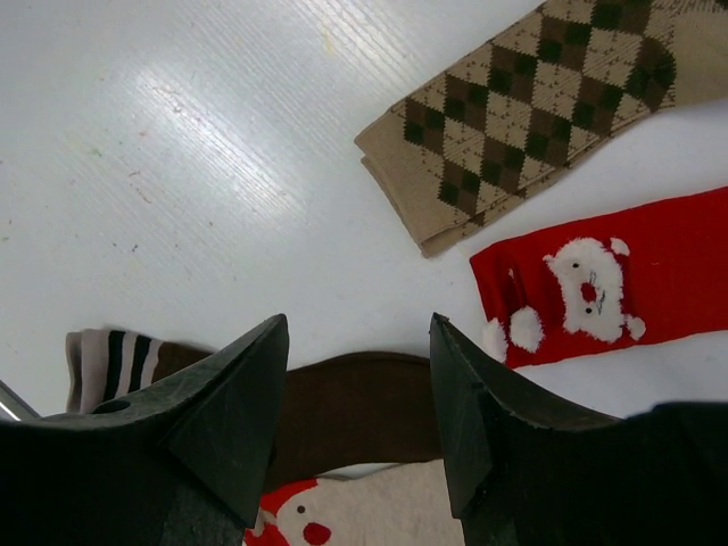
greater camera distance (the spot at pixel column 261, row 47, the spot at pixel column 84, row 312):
the spot at pixel column 84, row 312
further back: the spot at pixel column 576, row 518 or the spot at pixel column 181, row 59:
the spot at pixel column 181, row 59
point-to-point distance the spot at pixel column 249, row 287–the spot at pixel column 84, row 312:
138 mm
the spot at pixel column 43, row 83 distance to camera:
298 mm
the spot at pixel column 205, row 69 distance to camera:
276 mm
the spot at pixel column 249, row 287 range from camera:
305 mm
